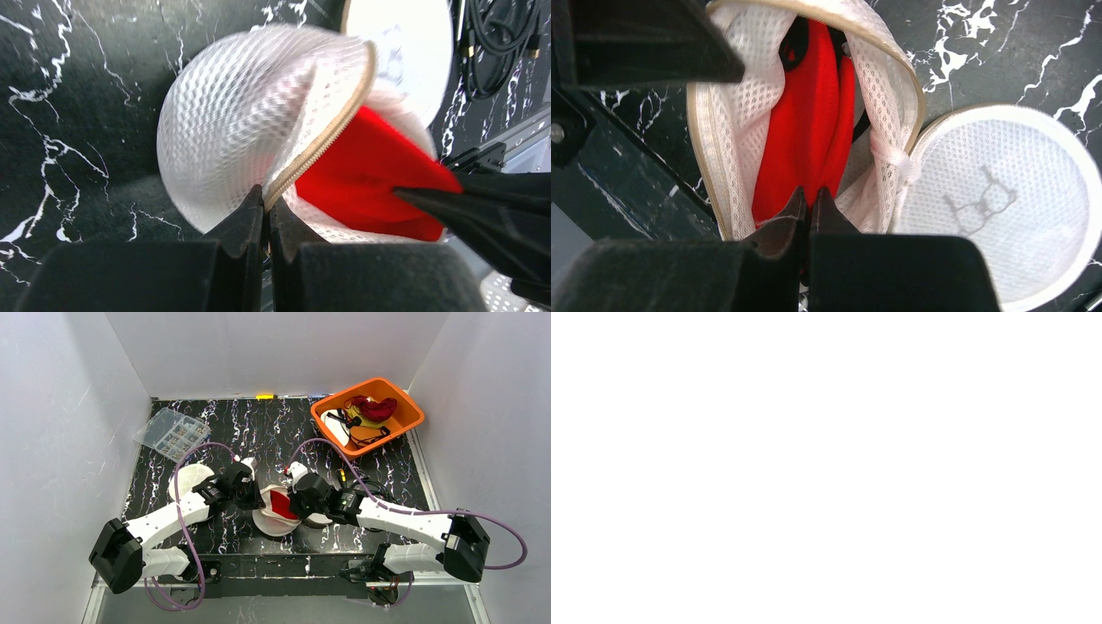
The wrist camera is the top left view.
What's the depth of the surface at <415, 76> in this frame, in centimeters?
29.5 centimeters.
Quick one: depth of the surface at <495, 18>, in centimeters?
33.9 centimeters.
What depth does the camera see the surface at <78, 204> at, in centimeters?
18.1 centimeters.
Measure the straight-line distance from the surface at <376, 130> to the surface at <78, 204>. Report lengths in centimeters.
18.9 centimeters.
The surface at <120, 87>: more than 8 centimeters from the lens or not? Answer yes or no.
Yes.
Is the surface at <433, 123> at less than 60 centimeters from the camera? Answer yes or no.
Yes.
